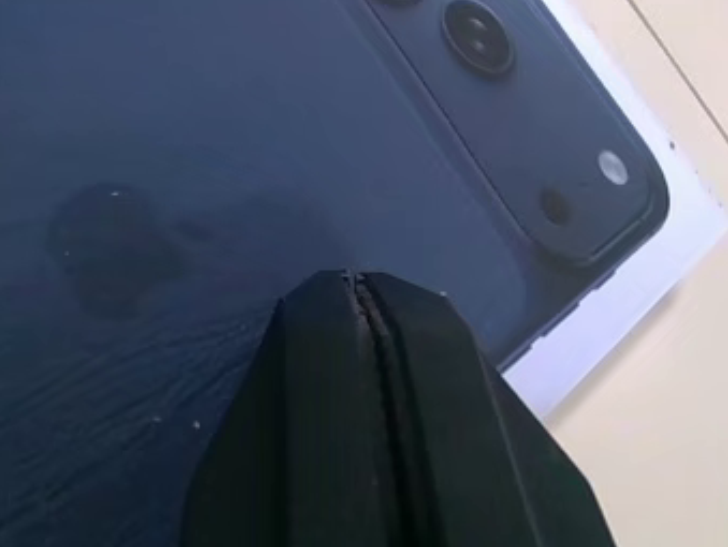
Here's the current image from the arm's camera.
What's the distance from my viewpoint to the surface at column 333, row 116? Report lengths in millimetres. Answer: 120 mm
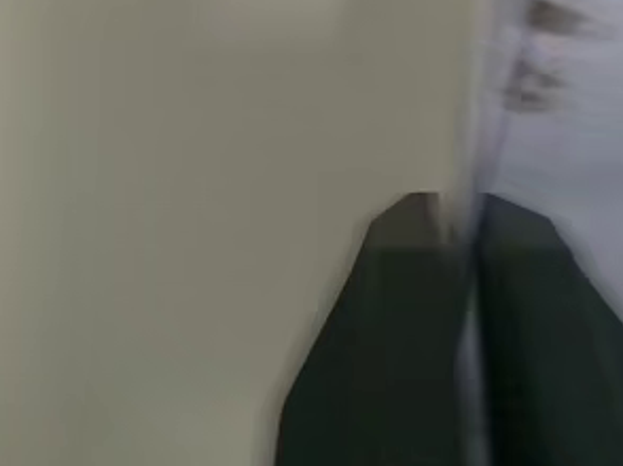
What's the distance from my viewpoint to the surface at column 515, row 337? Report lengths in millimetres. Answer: 72 mm
